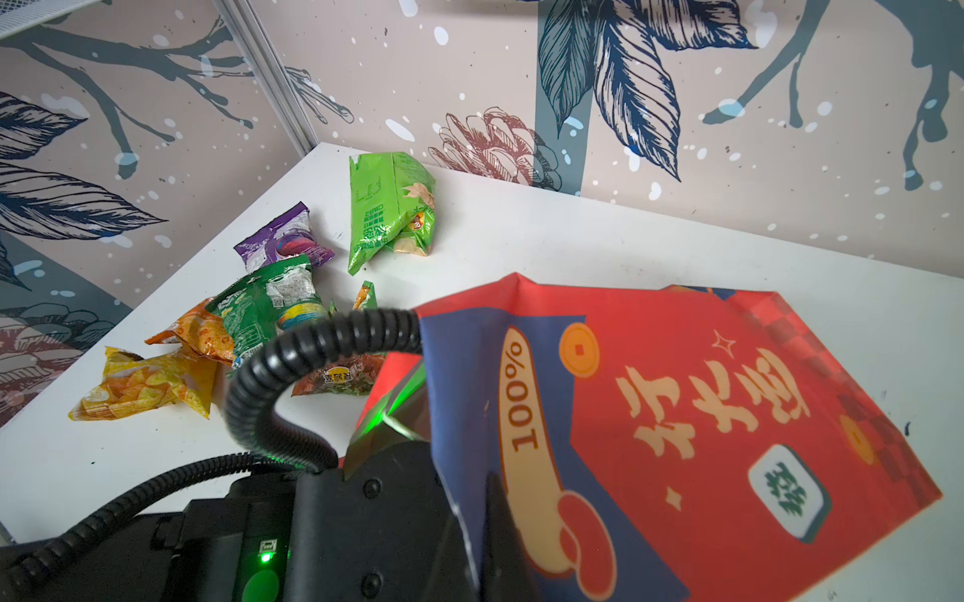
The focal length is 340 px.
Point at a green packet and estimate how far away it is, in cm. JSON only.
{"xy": [392, 209], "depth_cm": 49.1}
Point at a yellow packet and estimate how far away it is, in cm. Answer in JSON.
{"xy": [140, 386], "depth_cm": 37.3}
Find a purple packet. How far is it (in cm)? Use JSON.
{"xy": [284, 238], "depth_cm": 52.1}
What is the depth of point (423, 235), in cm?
51.3
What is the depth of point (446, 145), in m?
0.646
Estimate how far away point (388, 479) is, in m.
0.131
